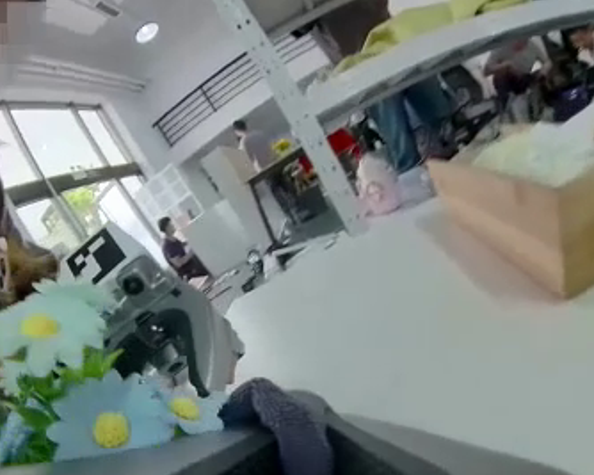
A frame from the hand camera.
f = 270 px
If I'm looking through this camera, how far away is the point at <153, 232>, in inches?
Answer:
216.2 in
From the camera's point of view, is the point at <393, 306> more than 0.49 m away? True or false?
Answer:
false
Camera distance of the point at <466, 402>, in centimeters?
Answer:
11.9 cm
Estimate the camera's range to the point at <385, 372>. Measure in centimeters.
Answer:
17.6 cm
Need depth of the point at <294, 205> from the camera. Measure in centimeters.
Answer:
342.2 cm
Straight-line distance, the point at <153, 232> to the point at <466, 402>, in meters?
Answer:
6.244 m
